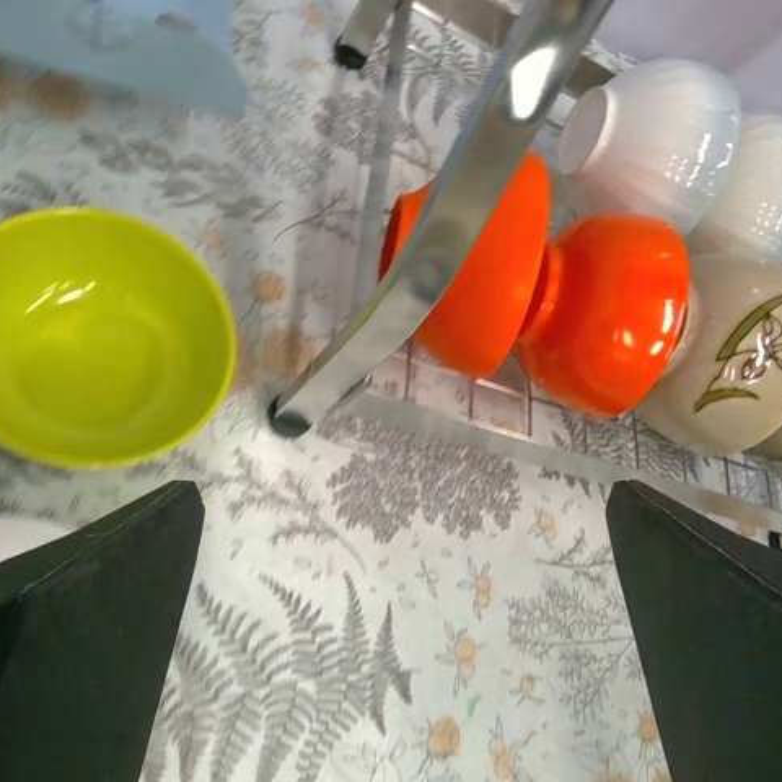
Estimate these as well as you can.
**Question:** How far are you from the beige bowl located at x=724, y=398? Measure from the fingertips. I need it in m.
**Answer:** about 0.258m

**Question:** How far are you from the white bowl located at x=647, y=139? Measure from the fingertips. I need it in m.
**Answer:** about 0.305m

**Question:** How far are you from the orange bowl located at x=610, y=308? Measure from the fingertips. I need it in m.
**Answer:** about 0.211m

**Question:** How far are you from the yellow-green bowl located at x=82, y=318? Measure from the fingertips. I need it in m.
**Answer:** about 0.234m

